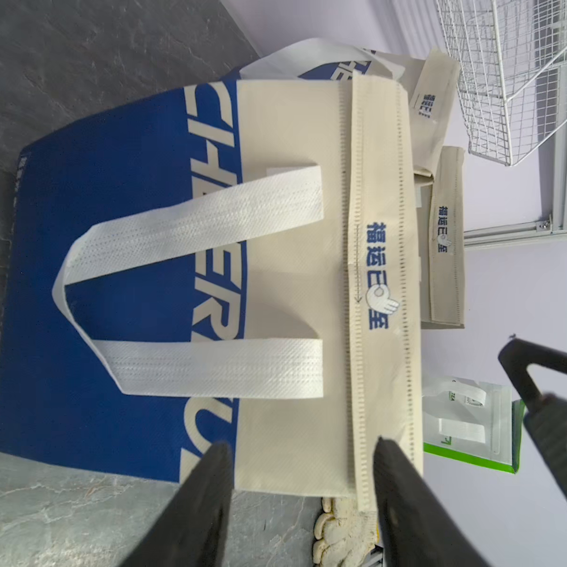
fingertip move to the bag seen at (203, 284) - 4.6cm to the left, then 1.4cm up, then 7.8cm forward
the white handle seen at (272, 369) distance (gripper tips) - 4.8cm
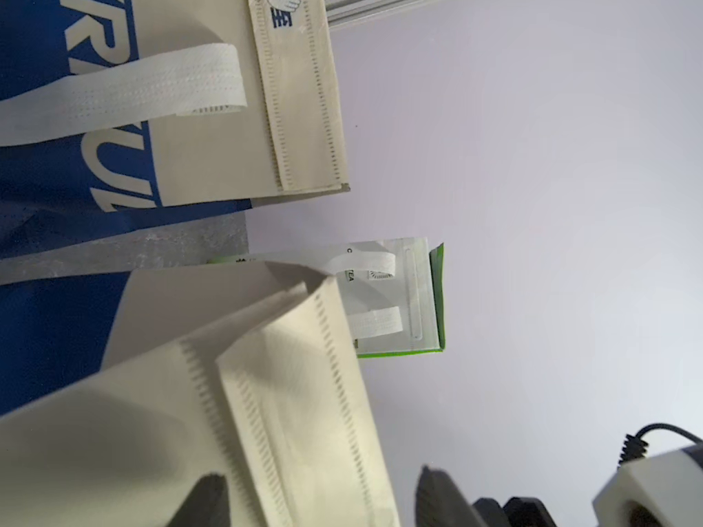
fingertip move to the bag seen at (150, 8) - 7.4cm to the left, then 7.9cm up, then 16.9cm forward
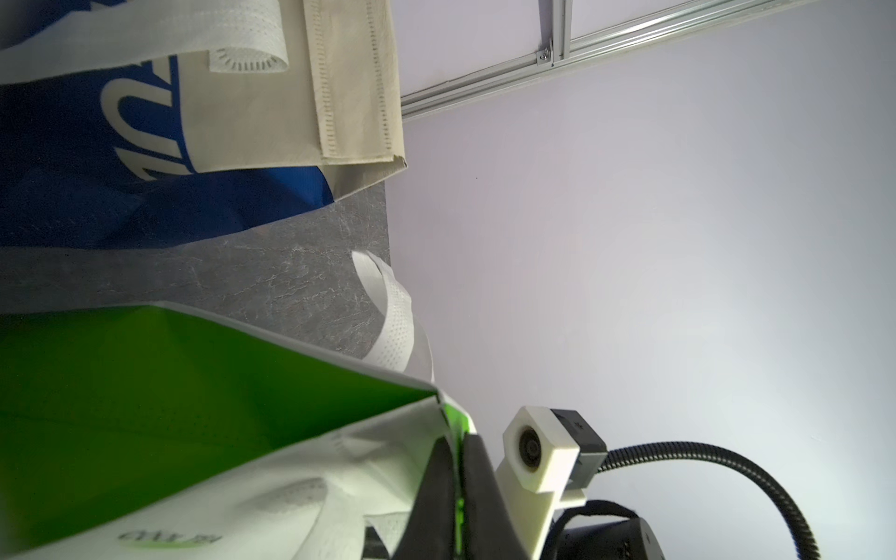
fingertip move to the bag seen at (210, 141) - 9.9cm to the left, then 7.6cm up, then 7.6cm forward
